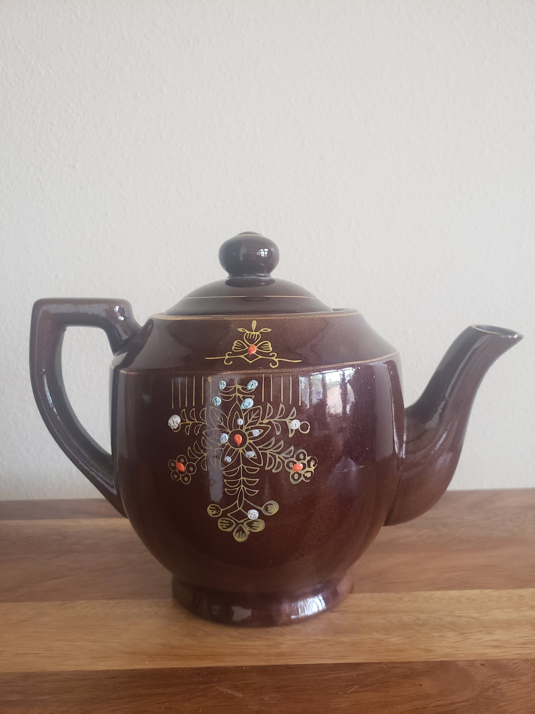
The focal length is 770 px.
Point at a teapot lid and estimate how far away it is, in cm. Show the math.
Location: (248, 283)
Endpoints: (164, 313), (330, 308)
Apparent size = √((330 − 164)² + (313 − 308)²) = 166 px
Actual size ≈ 7.7 cm
Distance = focal length × actual size / apparent size = 770 × 7.7 / 166 = 35.7 cm
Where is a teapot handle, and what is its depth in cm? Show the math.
Location: (53, 381)
Endpoints: (68, 300), (122, 514)
Apparent size = √((122 − 68)² + (514 − 300)²) = 221 px
Actual size ≈ 10.6 cm
Distance = focal length × actual size / apparent size = 770 × 10.6 / 221 = 36.9 cm
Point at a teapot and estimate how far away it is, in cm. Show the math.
Location: (258, 435)
Endpoints: (33, 392), (451, 470)
Apparent size = √((451 − 33)² + (470 − 392)²) = 425 px
Actual size ≈ 18.5 cm
Distance = focal length × actual size / apparent size = 770 × 18.5 / 425 = 33.5 cm
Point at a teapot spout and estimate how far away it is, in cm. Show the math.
Location: (444, 419)
Endpoints: (392, 525), (486, 325)
Apparent size = √((486 − 392)² + (525 − 325)²) = 221 px
Actual size ≈ 10.6 cm
Distance = focal length × actual size / apparent size = 770 × 10.6 / 221 = 36.9 cm
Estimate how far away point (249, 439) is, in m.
0.32
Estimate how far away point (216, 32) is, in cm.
47.8
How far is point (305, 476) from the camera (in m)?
0.32
